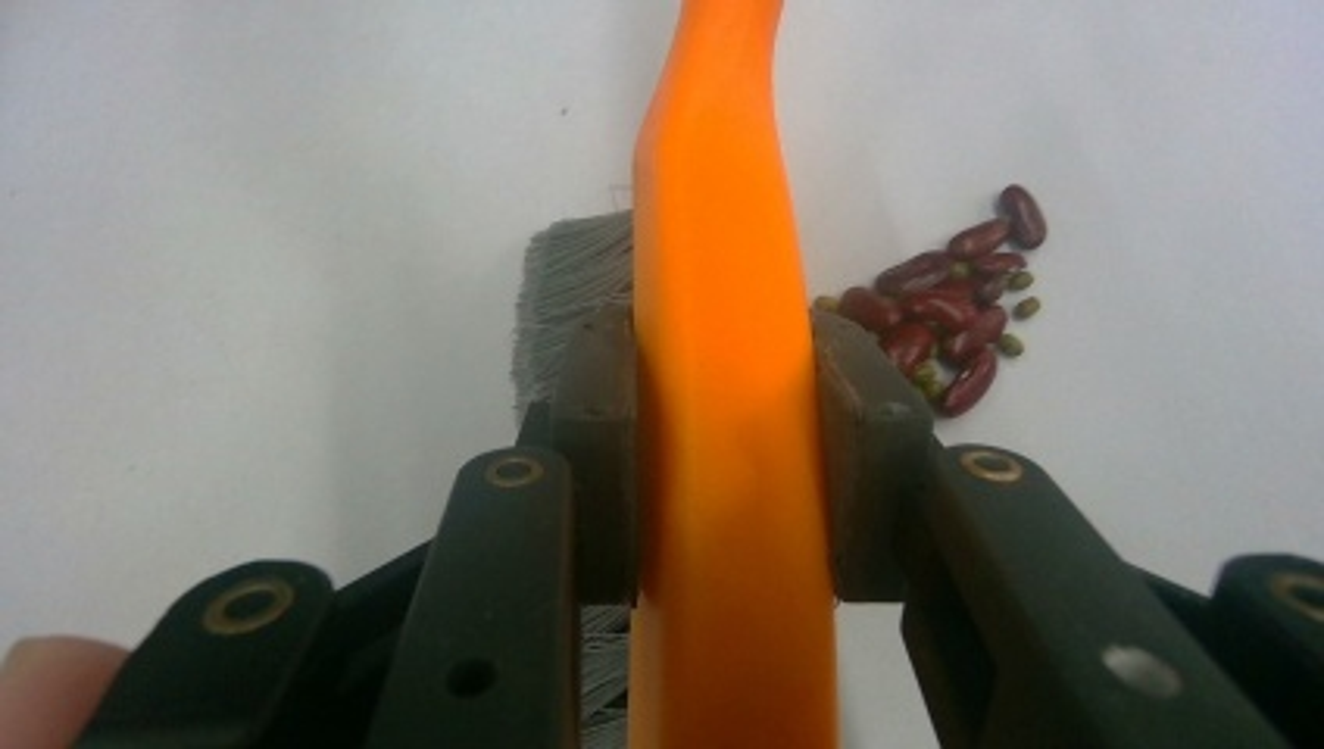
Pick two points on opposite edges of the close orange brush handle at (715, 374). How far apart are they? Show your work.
Real size ≈ 2.2 cm
Opposite edges: (641, 374), (813, 374)
Apparent size = 813 − 641 = 172 px
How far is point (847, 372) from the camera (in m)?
0.083
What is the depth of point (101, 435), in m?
0.150
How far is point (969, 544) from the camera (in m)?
0.062
